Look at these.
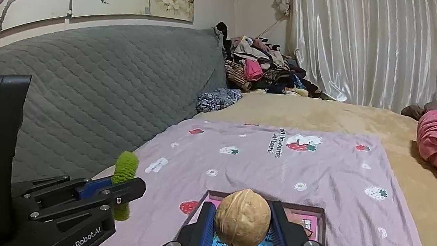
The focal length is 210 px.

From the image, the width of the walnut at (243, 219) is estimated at 30 millimeters.
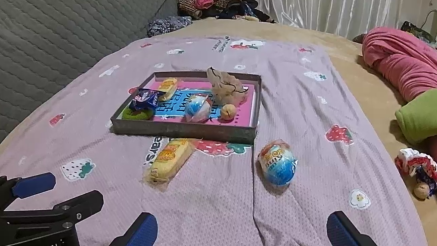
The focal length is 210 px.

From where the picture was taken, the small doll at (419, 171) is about 305 millimeters away.
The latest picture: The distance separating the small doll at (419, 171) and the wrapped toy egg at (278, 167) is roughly 317 millimeters.
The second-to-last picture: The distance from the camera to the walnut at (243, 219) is 99 millimeters.
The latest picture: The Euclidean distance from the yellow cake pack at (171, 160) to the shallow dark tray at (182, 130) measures 96 millimeters.
